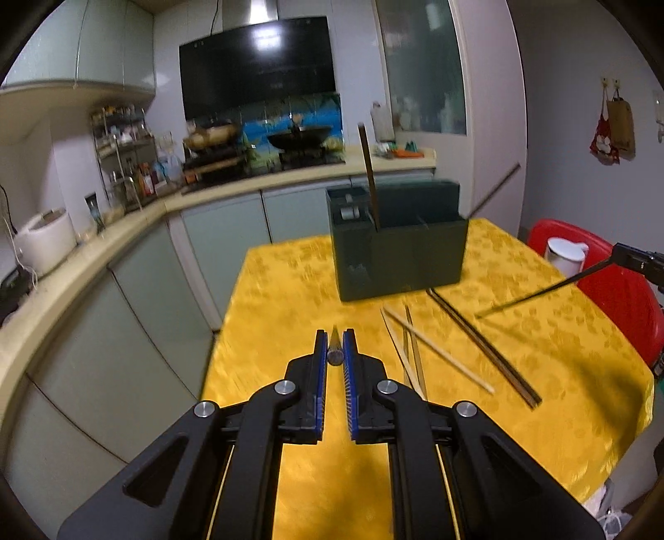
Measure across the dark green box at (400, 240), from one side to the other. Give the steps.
Real size ≈ 16.4 cm
Edges: (393, 184), (407, 291)
Size in the image = √((407 − 393)² + (291 − 184)²) = 108 px
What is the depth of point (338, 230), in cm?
32.9
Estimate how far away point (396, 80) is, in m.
1.10
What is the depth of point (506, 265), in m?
0.42
